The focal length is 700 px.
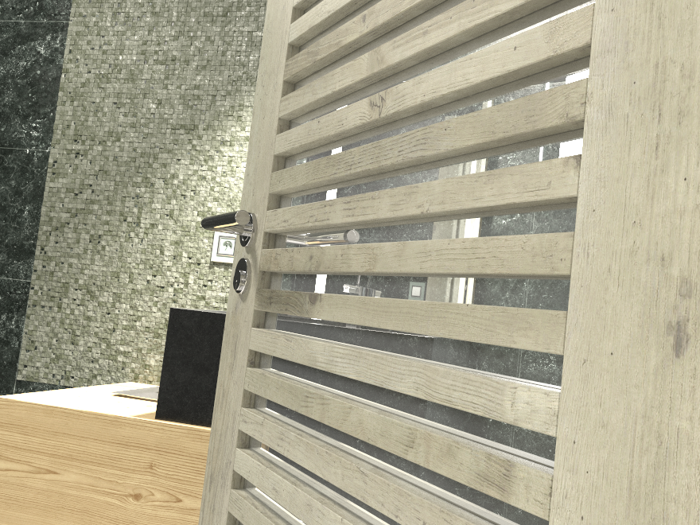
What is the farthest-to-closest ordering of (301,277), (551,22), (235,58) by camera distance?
1. (235,58)
2. (301,277)
3. (551,22)

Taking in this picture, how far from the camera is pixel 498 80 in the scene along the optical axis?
69 centimetres

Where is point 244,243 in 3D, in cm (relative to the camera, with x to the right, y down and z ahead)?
(-18, -3, 125)

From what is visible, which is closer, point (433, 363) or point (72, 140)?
point (433, 363)

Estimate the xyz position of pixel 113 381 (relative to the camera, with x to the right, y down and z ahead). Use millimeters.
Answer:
(-920, 466, 2873)

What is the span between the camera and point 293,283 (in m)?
1.11

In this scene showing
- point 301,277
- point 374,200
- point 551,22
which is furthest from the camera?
point 301,277

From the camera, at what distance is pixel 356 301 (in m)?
0.87

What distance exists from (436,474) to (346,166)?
43cm

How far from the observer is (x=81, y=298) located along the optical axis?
296 cm

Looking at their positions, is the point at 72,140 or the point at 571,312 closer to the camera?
the point at 571,312

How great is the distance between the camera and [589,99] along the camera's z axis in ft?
1.82

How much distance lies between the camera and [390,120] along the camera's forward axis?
888 mm

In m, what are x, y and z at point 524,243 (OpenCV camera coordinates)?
(0.16, -0.02, 0.61)

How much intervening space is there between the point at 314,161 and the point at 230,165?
1817 mm

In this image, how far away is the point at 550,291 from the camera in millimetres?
597

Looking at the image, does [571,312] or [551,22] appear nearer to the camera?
[571,312]

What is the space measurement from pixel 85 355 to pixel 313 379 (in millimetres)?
2175

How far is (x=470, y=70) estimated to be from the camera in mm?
716

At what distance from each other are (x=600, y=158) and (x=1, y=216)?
308cm

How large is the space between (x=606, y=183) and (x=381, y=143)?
1.27 feet

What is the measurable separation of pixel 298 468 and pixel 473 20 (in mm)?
647

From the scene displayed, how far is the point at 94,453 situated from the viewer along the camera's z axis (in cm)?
212
